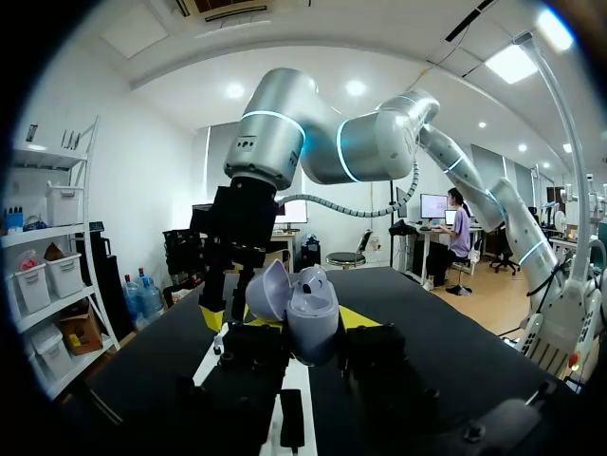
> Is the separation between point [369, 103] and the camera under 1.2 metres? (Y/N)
N
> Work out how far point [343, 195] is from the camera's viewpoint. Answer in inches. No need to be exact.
Approximately 116 inches.
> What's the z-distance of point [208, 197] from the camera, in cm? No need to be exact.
It's roughly 280 centimetres from the lens.
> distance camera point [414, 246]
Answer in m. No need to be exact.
Looks like 2.49 metres.
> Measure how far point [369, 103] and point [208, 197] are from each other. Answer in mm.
roughly 2802 millimetres
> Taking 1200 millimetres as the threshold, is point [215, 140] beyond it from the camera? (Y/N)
Y
